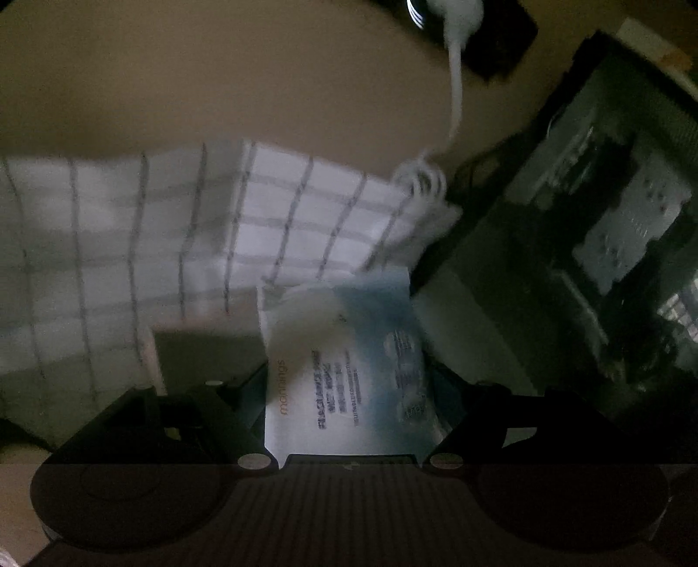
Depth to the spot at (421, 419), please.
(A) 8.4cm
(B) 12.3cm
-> (B)
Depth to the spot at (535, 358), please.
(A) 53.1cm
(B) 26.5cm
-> (B)
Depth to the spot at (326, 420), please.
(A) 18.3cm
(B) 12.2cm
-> (B)
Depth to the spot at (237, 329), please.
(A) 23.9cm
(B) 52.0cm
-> (A)
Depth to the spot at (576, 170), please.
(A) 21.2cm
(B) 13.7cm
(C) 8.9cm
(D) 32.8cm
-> (A)
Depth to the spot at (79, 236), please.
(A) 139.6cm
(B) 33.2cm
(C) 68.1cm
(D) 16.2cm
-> (D)
